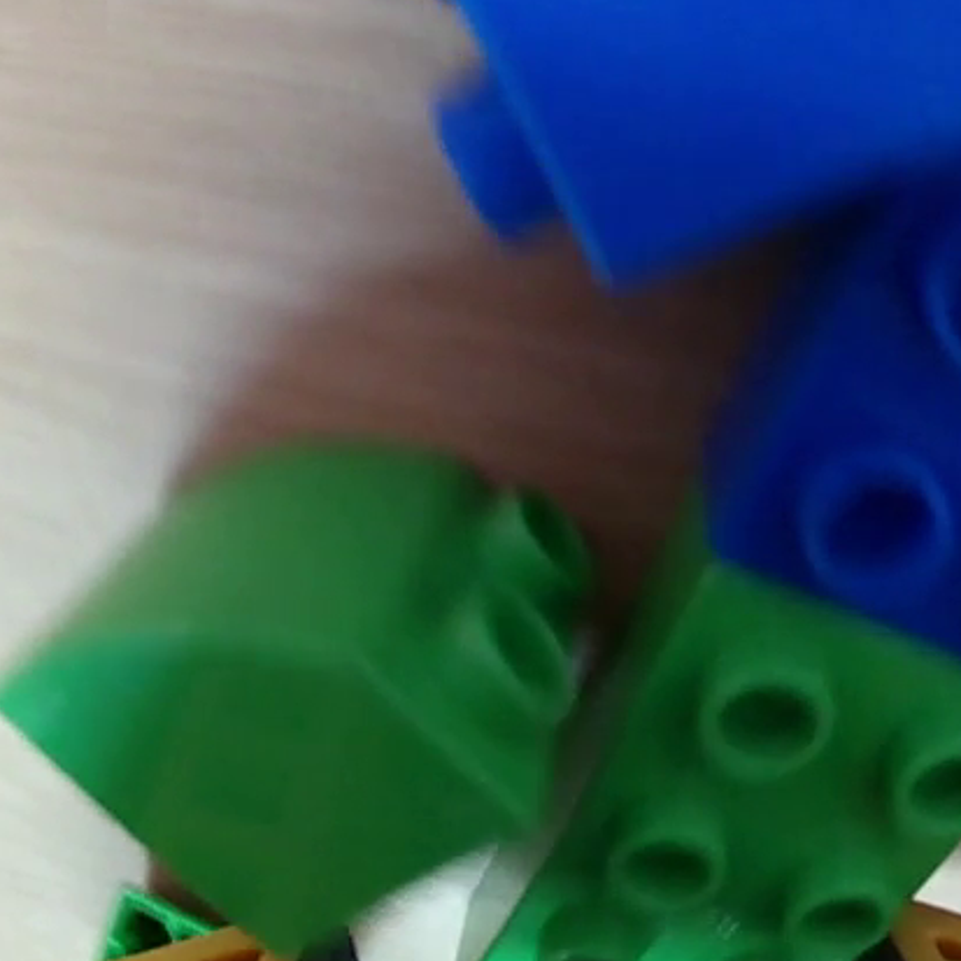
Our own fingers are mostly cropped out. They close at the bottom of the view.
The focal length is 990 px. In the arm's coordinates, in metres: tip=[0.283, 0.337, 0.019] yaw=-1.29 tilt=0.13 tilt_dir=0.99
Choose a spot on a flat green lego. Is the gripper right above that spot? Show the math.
Flat green lego: at (715, 831)
Spot straight below the gripper: (606, 959)
Offset right in the image ~ 0.009 m
Offset up in the image ~ 0.029 m
Image right, in the arm's axes = (cos(yaw), sin(yaw)) = (cos(-1.29), sin(-1.29)) = (0.277, -0.961)
Image up, in the arm's axes = (-sin(yaw), cos(yaw)) = (0.961, 0.277)
Move = offset right * image right + offset up * image up = 0.009 * (0.277, -0.961) + 0.029 * (0.961, 0.277) = (0.030, -0.001) m
New position = tip + move = (0.283, 0.337) + (0.030, -0.001) = (0.313, 0.336) m
Distance to move = sqrt(0.030**2 + (-0.001)**2) = 0.030 m
Lined up (within 0.02 m)? 0.030 >= 0.02, so no
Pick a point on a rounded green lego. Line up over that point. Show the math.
Rounded green lego: at (296, 696)
Spot straight below the gripper: (606, 959)
Offset right in the image ~ -0.017 m
Offset up in the image ~ 0.046 m
Image right, in the arm's axes = (cos(yaw), sin(yaw)) = (cos(-1.29), sin(-1.29)) = (0.277, -0.961)
Image up, in the arm's axes = (-sin(yaw), cos(yaw)) = (0.961, 0.277)
Move = offset right * image right + offset up * image up = -0.017 * (0.277, -0.961) + 0.046 * (0.961, 0.277) = (0.039, 0.029) m
New position = tip + move = (0.283, 0.337) + (0.039, 0.029) = (0.322, 0.366) m
Distance to move = sqrt(0.039**2 + 0.029**2) = 0.049 m
Lined up before moving (within 0.02 m)? 0.049 >= 0.02, so no
